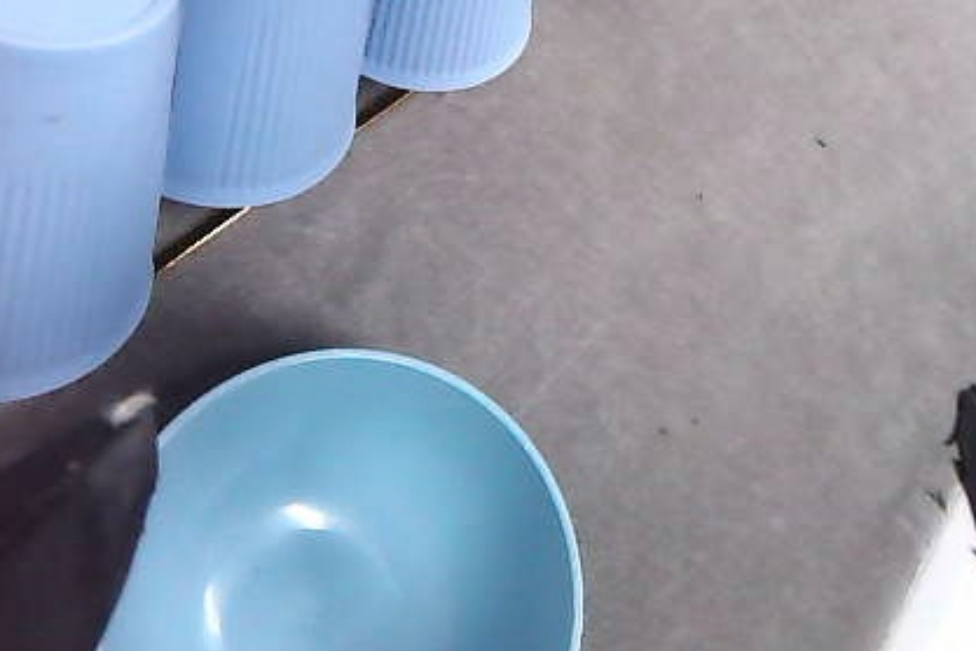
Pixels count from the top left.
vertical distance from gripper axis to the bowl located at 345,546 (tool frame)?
5.6 inches down

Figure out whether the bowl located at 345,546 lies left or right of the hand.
Left

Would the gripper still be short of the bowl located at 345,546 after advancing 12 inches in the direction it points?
No

